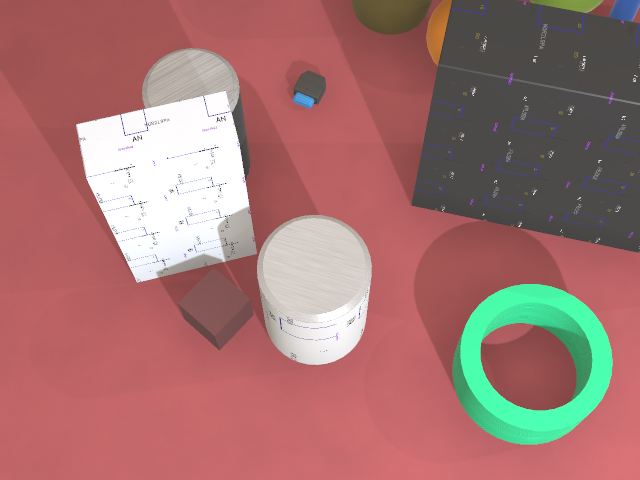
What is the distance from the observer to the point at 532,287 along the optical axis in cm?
73.8

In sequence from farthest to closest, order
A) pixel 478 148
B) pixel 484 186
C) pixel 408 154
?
pixel 408 154, pixel 484 186, pixel 478 148

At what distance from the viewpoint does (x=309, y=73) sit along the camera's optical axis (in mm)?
846

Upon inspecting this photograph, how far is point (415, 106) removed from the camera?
0.846 m

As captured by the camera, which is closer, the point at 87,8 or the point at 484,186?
the point at 484,186

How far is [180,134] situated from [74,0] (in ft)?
1.032

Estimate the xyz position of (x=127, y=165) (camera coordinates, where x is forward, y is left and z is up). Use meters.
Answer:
(0.622, 0.113, 0.044)

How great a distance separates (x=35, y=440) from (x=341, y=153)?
1.028 feet

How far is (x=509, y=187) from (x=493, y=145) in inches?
2.35

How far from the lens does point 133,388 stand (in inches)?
29.98

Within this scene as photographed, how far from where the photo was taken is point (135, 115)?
24.98 inches

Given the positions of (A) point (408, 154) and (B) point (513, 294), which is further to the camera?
(A) point (408, 154)

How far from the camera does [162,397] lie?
0.759 metres

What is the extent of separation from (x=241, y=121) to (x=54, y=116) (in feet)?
0.610

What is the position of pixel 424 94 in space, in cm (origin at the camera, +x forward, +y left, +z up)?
(85.1, -8.4, 11.7)

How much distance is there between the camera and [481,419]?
0.734 metres

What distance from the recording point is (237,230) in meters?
0.749
